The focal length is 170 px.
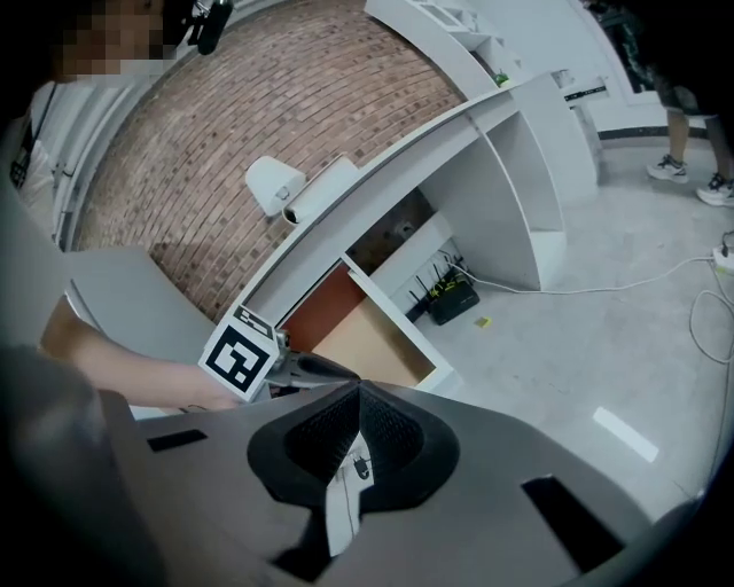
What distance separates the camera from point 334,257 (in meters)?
0.34

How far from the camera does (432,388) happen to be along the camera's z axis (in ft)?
0.48

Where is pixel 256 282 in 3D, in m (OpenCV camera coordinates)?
(-0.181, -0.022, 0.264)

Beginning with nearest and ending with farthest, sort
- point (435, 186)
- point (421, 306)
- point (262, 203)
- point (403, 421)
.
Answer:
point (403, 421) → point (262, 203) → point (435, 186) → point (421, 306)

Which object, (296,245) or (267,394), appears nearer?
(267,394)

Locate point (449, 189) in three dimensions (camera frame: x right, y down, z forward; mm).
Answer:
(346, -433, 604)

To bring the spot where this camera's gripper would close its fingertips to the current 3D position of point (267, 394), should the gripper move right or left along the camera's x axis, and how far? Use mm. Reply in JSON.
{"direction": "left", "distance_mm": 95}

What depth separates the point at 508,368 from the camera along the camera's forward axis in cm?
47.7

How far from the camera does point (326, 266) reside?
342 mm

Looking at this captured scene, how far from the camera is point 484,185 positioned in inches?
17.69

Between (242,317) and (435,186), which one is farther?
(435,186)

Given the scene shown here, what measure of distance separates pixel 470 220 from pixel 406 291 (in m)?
0.47

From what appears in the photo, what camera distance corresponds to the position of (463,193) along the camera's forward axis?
1.815 ft

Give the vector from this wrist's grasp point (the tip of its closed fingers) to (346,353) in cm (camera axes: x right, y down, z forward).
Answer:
(-3.5, 8.6, 29.4)

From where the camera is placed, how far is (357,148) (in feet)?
2.39

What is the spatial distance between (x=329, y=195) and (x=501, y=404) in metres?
0.74

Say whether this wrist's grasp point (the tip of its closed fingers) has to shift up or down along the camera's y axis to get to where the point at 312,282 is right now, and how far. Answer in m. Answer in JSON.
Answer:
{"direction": "up", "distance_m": 0.079}

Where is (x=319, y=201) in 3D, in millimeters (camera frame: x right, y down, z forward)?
(-76, -161, 269)

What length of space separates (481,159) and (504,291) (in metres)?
0.58

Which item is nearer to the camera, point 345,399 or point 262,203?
point 345,399

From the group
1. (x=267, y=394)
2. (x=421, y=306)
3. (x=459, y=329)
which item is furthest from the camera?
(x=421, y=306)

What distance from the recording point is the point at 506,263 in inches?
24.68

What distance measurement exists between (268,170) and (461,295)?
100.6 cm

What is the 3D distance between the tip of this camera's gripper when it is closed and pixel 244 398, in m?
0.13

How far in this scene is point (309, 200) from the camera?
26.6cm

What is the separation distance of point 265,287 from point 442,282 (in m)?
0.92

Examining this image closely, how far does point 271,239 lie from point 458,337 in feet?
3.29
